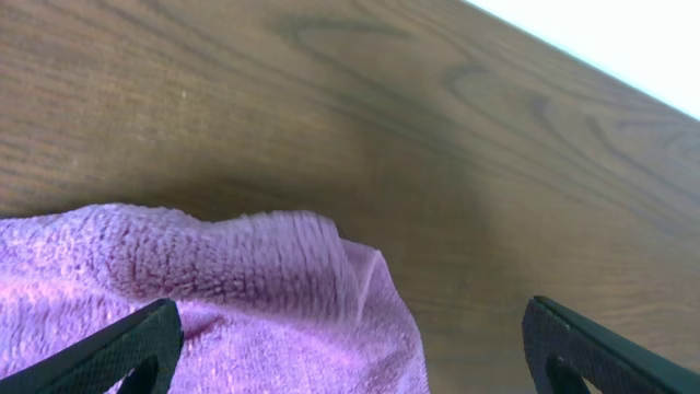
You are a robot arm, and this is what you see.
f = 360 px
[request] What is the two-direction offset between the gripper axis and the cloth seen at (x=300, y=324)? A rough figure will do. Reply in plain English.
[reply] It's 22 millimeters to the left and 55 millimeters down.
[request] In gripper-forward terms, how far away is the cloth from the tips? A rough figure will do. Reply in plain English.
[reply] It's 56 millimeters.
